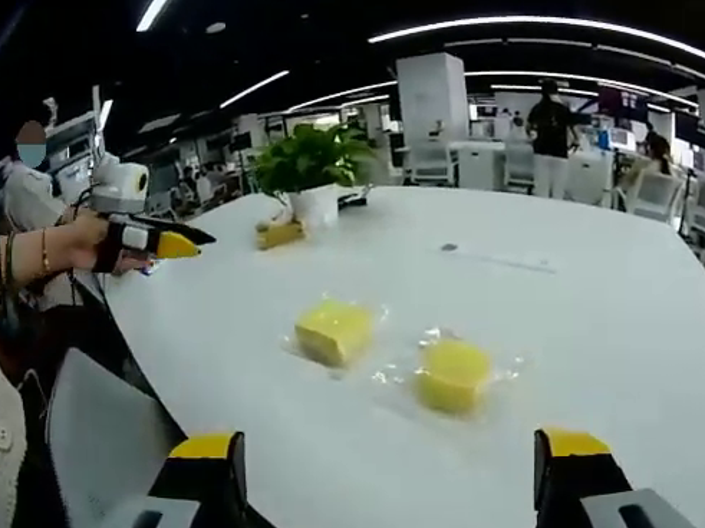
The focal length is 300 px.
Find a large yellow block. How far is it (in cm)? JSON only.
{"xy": [336, 329], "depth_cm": 38.5}
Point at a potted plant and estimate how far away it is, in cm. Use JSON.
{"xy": [315, 157], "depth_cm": 76.8}
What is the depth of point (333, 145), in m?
0.779
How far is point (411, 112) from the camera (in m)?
4.738
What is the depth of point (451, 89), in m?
4.333
